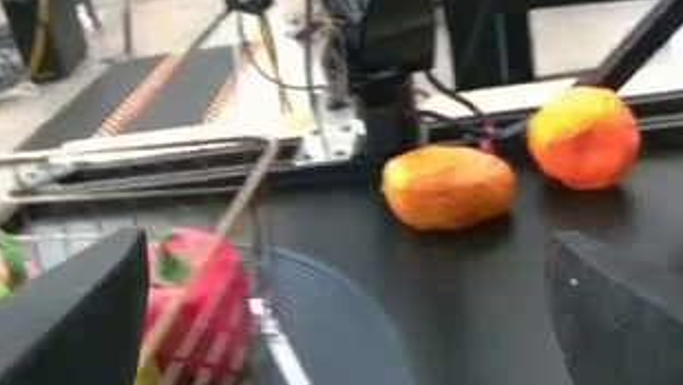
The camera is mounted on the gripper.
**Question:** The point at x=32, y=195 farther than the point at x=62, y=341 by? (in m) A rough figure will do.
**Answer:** About 0.60 m.

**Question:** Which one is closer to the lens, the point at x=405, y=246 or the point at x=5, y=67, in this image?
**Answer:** Closer: the point at x=405, y=246

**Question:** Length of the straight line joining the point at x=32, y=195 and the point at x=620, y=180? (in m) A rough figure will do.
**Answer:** The distance is about 0.52 m.

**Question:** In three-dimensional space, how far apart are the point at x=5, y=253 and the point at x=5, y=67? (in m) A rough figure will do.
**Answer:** The distance is about 3.84 m.

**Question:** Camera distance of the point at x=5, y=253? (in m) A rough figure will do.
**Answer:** That's 0.44 m.

